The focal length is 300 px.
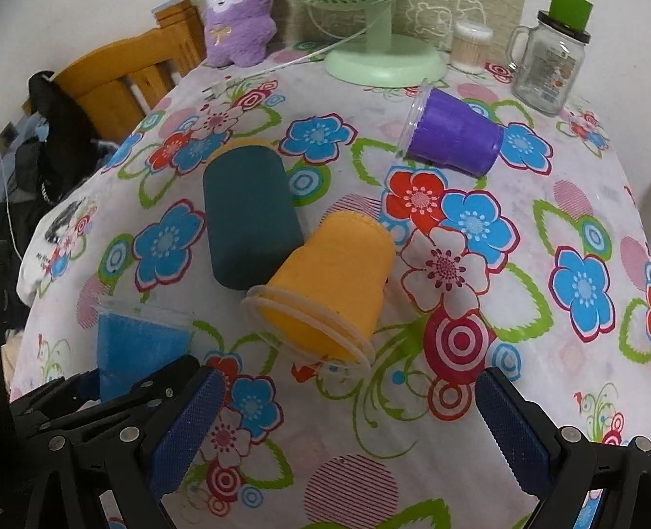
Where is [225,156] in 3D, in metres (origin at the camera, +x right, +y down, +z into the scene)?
(-0.076, -0.082, 0.210)

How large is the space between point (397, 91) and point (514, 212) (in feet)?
0.686

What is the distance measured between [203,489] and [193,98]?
0.486m

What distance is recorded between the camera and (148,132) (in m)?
0.361

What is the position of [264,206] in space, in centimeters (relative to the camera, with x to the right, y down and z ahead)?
(-4.0, -3.8, 19.1)

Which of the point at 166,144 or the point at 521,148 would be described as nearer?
the point at 521,148

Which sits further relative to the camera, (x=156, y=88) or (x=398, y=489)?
(x=156, y=88)

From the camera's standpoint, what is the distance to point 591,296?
0.583 feet

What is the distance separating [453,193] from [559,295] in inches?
4.94

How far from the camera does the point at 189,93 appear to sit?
395mm

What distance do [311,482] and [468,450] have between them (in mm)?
102

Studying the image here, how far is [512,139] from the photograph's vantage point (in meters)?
0.267

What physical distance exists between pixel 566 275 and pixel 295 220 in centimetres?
22.1

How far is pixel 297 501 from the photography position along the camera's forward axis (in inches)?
5.80

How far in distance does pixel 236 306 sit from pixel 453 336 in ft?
0.510

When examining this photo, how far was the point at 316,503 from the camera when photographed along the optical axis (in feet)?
0.477

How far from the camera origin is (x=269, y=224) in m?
0.185

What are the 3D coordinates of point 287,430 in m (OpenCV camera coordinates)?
(-0.026, 0.105, 0.171)

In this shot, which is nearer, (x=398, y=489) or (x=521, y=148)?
(x=398, y=489)

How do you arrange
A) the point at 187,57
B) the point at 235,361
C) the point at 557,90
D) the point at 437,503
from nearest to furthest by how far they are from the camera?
the point at 437,503, the point at 235,361, the point at 557,90, the point at 187,57

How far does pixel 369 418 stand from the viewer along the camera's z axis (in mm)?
168

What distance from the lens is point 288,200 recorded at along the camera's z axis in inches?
8.02

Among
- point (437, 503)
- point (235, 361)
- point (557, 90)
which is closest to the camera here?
point (437, 503)
